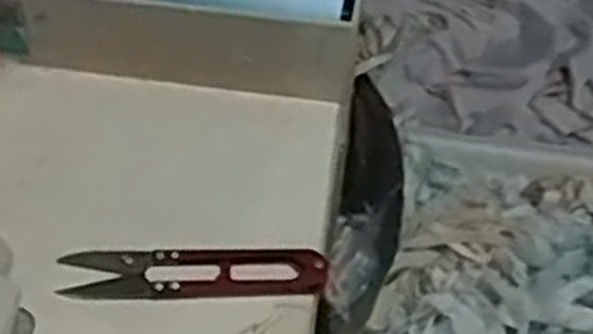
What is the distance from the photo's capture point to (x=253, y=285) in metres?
0.441

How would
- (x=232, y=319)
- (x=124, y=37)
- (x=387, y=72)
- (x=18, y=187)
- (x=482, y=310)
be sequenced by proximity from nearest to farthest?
1. (x=232, y=319)
2. (x=18, y=187)
3. (x=124, y=37)
4. (x=482, y=310)
5. (x=387, y=72)

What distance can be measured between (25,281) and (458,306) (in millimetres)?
504

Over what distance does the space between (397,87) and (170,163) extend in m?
1.362

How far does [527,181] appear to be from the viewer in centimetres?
118.4

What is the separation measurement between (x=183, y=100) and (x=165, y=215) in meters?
0.085

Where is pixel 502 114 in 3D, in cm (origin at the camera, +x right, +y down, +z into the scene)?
(38.2, -9.6, 185.9)

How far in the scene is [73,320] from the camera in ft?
1.394

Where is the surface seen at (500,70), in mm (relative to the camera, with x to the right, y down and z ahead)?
(388, -184, 1918)

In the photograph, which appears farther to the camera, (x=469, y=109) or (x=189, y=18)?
(x=469, y=109)

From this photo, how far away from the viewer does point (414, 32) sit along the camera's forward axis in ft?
6.422

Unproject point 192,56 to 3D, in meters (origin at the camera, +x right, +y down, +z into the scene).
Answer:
(-0.055, -0.058, 0.523)

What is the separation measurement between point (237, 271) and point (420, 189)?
52.4cm

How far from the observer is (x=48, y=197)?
474 millimetres

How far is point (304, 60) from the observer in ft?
1.691

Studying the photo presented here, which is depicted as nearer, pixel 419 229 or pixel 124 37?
pixel 124 37

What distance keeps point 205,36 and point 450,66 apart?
1.441 metres

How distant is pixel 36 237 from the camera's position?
45.2cm

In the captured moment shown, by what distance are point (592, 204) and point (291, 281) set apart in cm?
83.0

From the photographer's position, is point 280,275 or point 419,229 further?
point 419,229

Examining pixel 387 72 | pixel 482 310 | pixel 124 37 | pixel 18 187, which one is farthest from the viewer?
pixel 387 72

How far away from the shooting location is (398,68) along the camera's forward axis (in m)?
1.846

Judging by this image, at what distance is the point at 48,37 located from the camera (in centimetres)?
52.5
